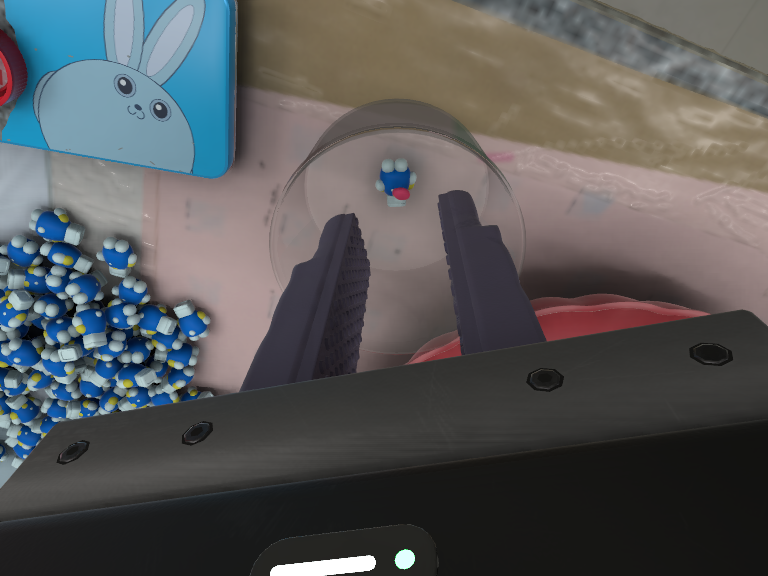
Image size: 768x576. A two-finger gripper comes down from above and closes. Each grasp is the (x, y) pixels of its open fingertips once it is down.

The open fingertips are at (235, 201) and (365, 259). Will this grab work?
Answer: No

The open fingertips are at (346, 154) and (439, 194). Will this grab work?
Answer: Yes

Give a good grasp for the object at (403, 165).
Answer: [[352, 157], [434, 191]]

